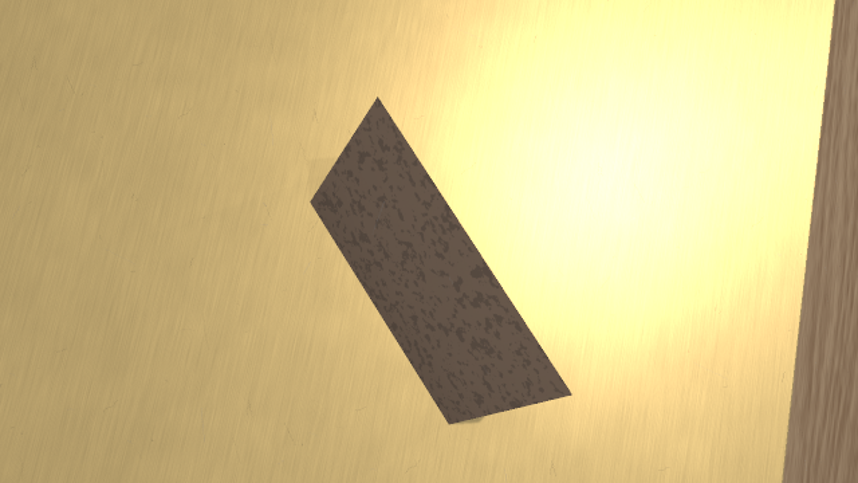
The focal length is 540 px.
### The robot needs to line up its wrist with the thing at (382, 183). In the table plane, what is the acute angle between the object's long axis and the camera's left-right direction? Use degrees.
57

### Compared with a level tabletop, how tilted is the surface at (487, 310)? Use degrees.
57

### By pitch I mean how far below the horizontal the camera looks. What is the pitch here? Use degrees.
83

